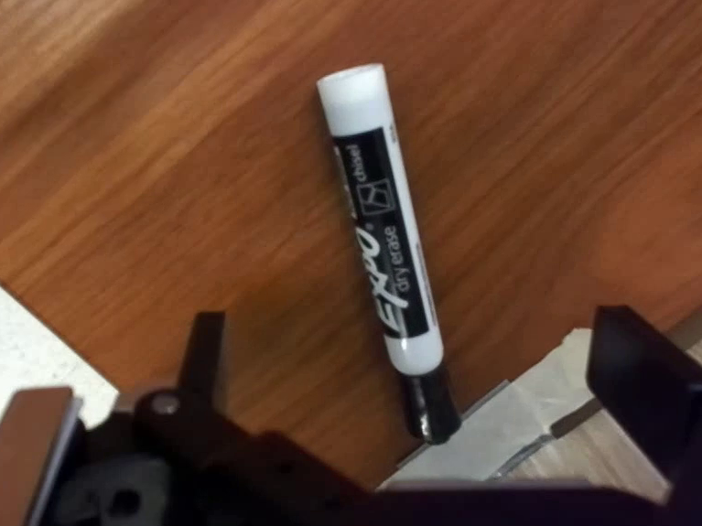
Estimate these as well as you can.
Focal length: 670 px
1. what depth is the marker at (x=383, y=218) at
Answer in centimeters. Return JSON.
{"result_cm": 18.8}
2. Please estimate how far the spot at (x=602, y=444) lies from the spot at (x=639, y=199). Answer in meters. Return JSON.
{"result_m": 0.078}
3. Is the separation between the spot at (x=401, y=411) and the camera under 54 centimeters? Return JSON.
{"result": true}
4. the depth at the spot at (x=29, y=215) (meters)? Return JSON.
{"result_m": 0.192}
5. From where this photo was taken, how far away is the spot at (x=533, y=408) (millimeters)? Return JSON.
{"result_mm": 232}
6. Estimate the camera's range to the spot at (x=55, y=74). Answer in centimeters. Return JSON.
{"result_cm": 18.0}
